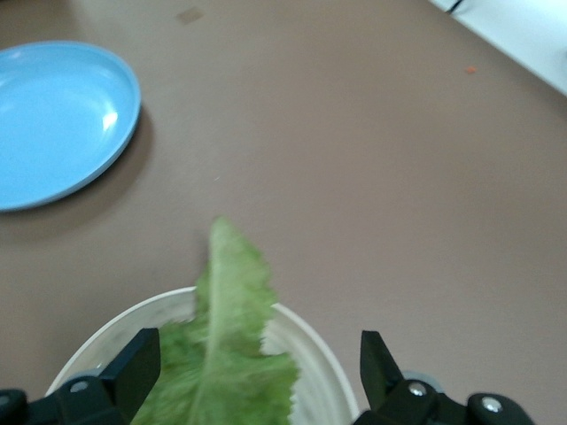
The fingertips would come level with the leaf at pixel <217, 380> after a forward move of 0.5 centimetres.
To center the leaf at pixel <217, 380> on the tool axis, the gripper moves 2.3 centimetres left and 2.5 centimetres down.
